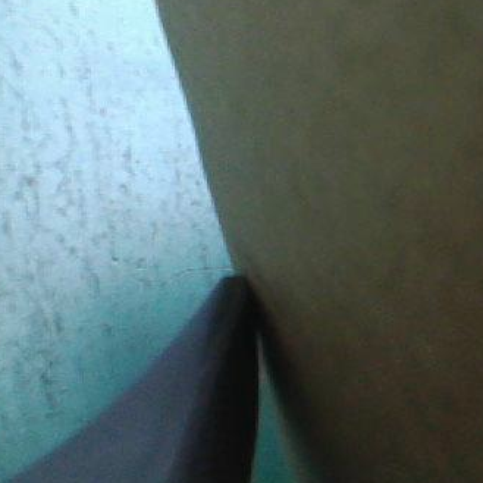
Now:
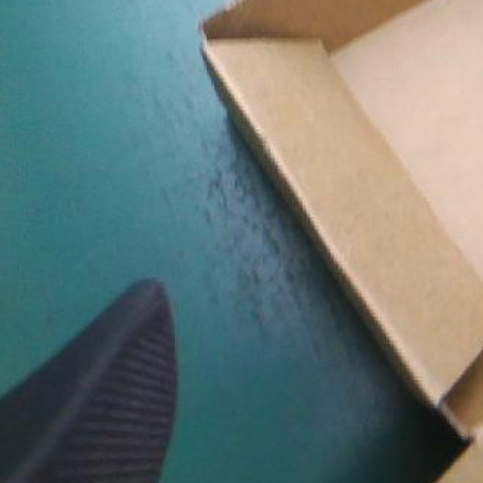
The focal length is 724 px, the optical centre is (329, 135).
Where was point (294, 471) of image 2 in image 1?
out of view
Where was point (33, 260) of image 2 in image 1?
out of view
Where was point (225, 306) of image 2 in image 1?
[4, 350]
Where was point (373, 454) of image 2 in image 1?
out of view
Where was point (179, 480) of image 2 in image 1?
out of view
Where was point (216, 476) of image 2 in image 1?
out of view
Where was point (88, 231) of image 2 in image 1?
out of view
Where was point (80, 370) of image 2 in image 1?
on the gripper
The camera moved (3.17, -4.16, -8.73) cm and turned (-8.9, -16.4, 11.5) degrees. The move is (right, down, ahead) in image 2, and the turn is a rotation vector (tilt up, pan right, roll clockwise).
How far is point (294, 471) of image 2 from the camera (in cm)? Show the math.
Same point in image 1: out of view, so can't triangulate
Depth by eye ≈ 36.5 cm
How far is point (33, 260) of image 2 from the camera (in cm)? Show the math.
Same point in image 1: out of view, so can't triangulate
Depth by eye ≈ 39.2 cm
